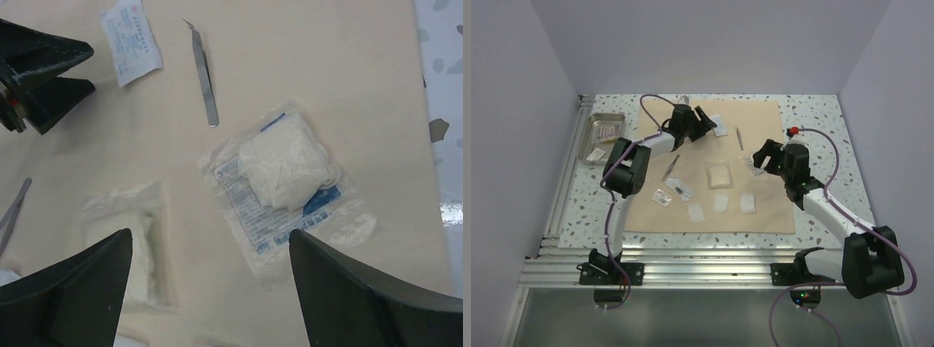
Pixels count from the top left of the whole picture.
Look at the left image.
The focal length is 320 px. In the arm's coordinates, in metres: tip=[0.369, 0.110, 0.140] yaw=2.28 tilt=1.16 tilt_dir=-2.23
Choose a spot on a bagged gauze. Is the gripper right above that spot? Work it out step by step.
Bagged gauze: pixel (141, 263)
Going straight down, the gripper lands at: (275, 254)
Error right in the picture ~ -0.117 m
Error up in the picture ~ -0.006 m
Picture right, in the arm's axes = (cos(yaw), sin(yaw)) = (cos(2.28), sin(2.28)) = (-0.651, 0.759)
Picture up, in the arm's axes = (-sin(yaw), cos(yaw)) = (-0.759, -0.651)
Move = error right * picture right + error up * picture up = -0.117 * (-0.651, 0.759) + (-0.006) * (-0.759, -0.651) = (0.081, -0.085) m
New position = tip + move = (0.369, 0.110) + (0.081, -0.085) = (0.450, 0.025) m
Distance to move = sqrt(0.081**2 + (-0.085)**2) = 0.117 m
Lined up (within 0.02 m)? 0.117 >= 0.02, so no
